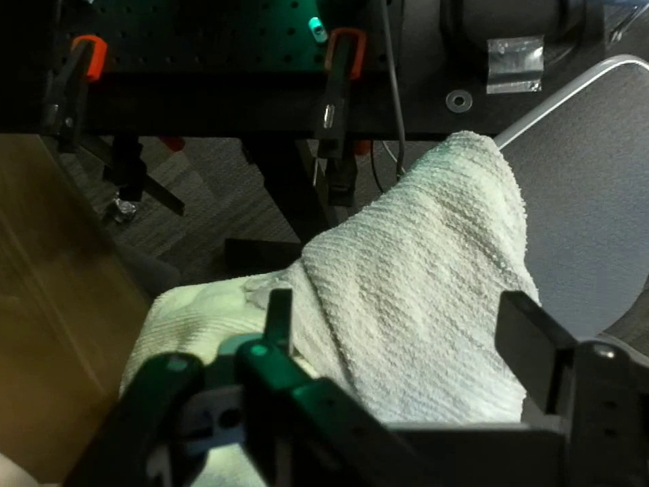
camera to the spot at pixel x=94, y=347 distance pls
65.5 cm.

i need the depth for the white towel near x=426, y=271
26.0 cm.

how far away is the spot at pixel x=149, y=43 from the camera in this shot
42.6 cm.

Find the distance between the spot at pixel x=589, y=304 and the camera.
41.0 cm.

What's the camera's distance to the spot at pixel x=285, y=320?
13.9 cm.

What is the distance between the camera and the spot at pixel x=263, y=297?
25.9 cm.

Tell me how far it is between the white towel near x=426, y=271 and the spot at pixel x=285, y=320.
13.7 cm.

